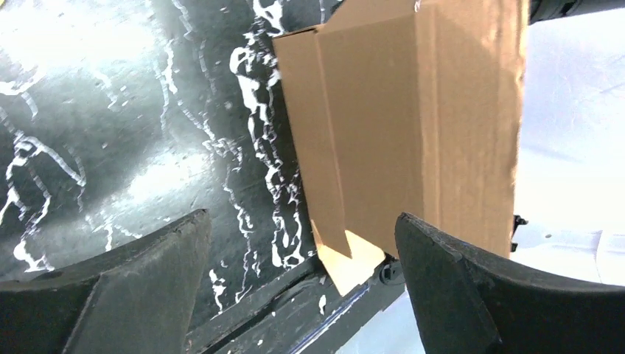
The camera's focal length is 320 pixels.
> Depth comparison between pixel (x=126, y=290) and pixel (x=580, y=323): which is farther?
Pixel (x=126, y=290)
> How far off is pixel (x=342, y=182) from pixel (x=26, y=76)?
217 mm
> Can you tell how far pixel (x=26, y=76) is from the camera?
168 mm
> how far between pixel (x=144, y=200) and pixel (x=580, y=323)
231 mm
> What's the distance from my viewpoint to pixel (x=395, y=64)?
194 mm
